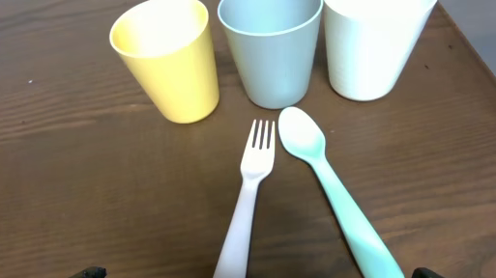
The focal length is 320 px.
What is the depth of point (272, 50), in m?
0.222
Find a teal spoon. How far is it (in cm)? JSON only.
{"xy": [303, 138], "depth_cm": 25.3}
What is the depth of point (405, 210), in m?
0.216
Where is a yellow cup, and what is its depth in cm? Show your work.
Pixel: (160, 38)
Endpoints: (128, 67), (212, 55)
Apparent size = sqrt((212 - 128)**2 + (67 - 55)**2) = 85 px
Actual size ~ 6.4 cm
Distance from the camera = focal length * actual size / apparent size = 320 * 6.4 / 85 = 24.1 cm
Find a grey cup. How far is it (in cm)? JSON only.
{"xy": [285, 48], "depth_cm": 22.2}
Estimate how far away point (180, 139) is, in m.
0.279
